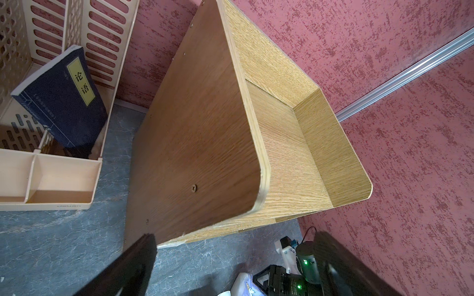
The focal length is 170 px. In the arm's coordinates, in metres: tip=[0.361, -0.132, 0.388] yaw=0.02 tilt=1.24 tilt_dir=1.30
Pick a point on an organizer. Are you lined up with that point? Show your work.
Organizer: at (47, 180)
Spot straight below the gripper: (112, 273)
Error right in the picture ~ -0.161 m
Error up in the picture ~ 0.129 m
Picture right, in the arm's axes = (cos(yaw), sin(yaw)) = (cos(0.02), sin(0.02)) = (1.000, 0.020)
Picture up, in the arm's axes = (-sin(yaw), cos(yaw)) = (-0.020, 1.000)
Move = error right * picture right + error up * picture up = -0.161 * (1.000, 0.020) + 0.129 * (-0.020, 1.000) = (-0.164, 0.126) m
Goal = tip + move = (0.361, -0.132) + (-0.164, 0.126) = (0.197, -0.006) m
Length of the move = sqrt((-0.164)**2 + 0.126**2) = 0.207 m
Lined up (within 0.02 m)? 0.207 >= 0.02, so no
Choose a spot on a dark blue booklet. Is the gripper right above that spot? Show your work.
Dark blue booklet: at (58, 95)
Spot straight below the gripper: (112, 273)
Error right in the picture ~ -0.188 m
Error up in the picture ~ 0.218 m
Picture right, in the arm's axes = (cos(yaw), sin(yaw)) = (cos(0.02), sin(0.02)) = (1.000, 0.020)
Picture up, in the arm's axes = (-sin(yaw), cos(yaw)) = (-0.020, 1.000)
Move = error right * picture right + error up * picture up = -0.188 * (1.000, 0.020) + 0.218 * (-0.020, 1.000) = (-0.192, 0.214) m
Goal = tip + move = (0.361, -0.132) + (-0.192, 0.214) = (0.169, 0.082) m
Length of the move = sqrt((-0.192)**2 + 0.214**2) = 0.288 m
Lined up (within 0.02 m)? 0.288 >= 0.02, so no
